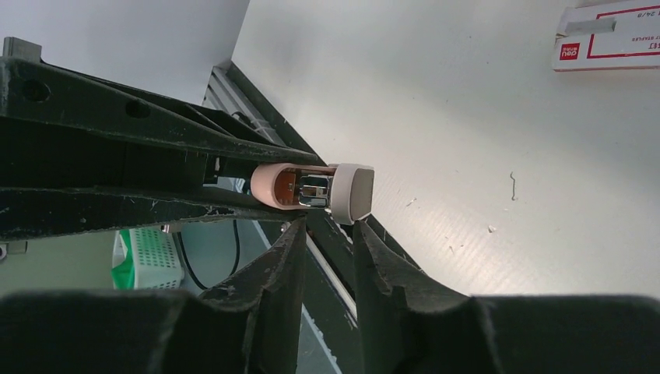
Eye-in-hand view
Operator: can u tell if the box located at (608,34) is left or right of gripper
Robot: right
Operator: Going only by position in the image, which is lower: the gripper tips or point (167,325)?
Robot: Point (167,325).
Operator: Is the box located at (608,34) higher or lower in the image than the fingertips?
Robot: Higher.
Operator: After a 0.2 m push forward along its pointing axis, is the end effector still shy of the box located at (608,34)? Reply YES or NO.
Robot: NO.
